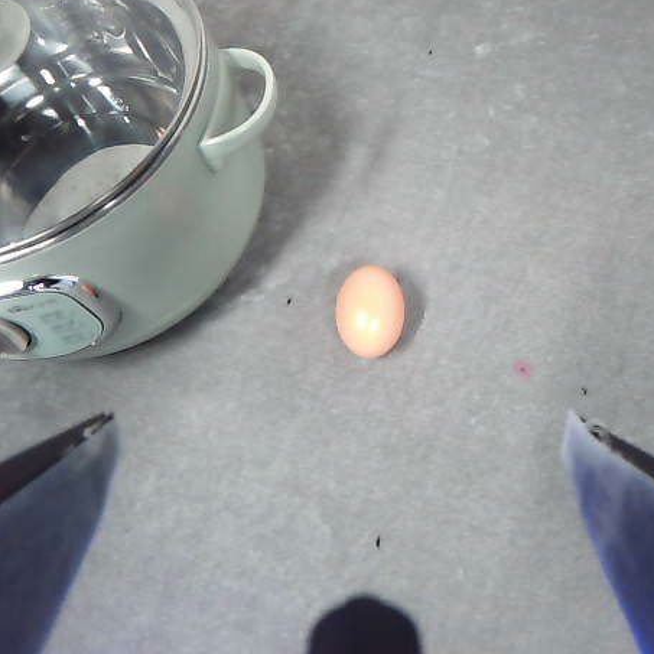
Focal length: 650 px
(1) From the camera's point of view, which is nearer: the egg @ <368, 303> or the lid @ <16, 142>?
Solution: The egg is closest.
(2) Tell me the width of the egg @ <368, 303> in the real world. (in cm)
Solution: Roughly 4.2 centimeters.
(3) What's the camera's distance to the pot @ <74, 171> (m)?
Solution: Approximately 0.480 meters.
